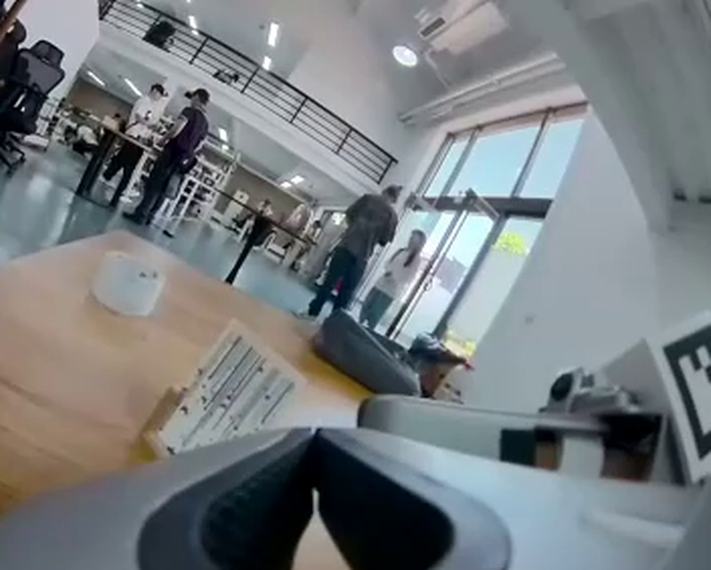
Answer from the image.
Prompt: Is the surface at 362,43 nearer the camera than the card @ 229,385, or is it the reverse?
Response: The card @ 229,385

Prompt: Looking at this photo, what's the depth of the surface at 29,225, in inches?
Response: Approx. 46.5 inches

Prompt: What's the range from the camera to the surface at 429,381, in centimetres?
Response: Approx. 314.8 centimetres

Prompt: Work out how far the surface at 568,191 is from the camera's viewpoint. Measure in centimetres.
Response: Approx. 296.0 centimetres

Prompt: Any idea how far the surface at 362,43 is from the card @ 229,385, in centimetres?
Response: Approx. 631.1 centimetres

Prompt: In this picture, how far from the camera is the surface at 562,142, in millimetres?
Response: Approx. 3534 millimetres

